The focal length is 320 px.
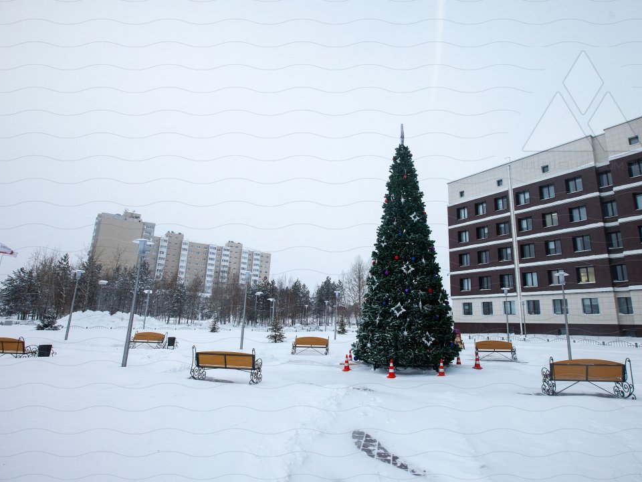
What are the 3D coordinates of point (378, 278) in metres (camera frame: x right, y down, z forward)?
(1.85, 1.20, 10.20)

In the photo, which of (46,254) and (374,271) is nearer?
(374,271)

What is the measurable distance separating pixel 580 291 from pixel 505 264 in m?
6.18

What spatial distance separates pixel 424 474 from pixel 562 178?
105 feet

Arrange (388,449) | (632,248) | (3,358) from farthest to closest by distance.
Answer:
1. (632,248)
2. (3,358)
3. (388,449)

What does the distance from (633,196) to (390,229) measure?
2446cm

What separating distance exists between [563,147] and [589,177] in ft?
14.2

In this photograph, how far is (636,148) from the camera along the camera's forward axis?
74.1 feet

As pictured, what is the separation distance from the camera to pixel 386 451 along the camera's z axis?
4029 millimetres

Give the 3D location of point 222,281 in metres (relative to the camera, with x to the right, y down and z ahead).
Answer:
(-19.20, 7.94, 63.55)

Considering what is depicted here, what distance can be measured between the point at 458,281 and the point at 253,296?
34.4 m

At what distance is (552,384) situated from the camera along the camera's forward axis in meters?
6.80

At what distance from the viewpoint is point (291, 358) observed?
13.2 meters

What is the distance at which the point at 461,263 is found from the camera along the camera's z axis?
34547 millimetres

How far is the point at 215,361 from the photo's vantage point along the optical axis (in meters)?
7.98

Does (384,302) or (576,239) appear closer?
(384,302)

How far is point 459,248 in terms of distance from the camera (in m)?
34.6

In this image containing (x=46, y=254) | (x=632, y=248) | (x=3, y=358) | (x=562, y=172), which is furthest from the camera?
(x=46, y=254)

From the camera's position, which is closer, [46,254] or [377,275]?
[377,275]

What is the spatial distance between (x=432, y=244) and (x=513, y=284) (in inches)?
970

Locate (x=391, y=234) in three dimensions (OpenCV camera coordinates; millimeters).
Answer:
(2265, -199, 10233)

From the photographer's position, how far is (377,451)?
159 inches

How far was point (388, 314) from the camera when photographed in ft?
31.8
